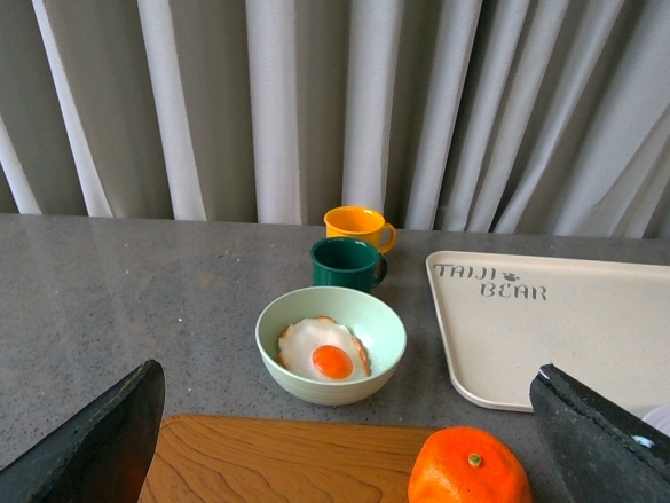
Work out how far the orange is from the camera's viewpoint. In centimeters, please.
25.5 centimeters

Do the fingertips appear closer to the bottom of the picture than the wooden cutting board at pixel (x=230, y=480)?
no

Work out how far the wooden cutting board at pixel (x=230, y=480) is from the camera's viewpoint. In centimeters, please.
31.5 centimeters

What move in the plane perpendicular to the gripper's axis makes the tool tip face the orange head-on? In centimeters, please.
right: 8.6 centimeters / down: 16.4 centimeters

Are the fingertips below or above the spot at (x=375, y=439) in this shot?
above

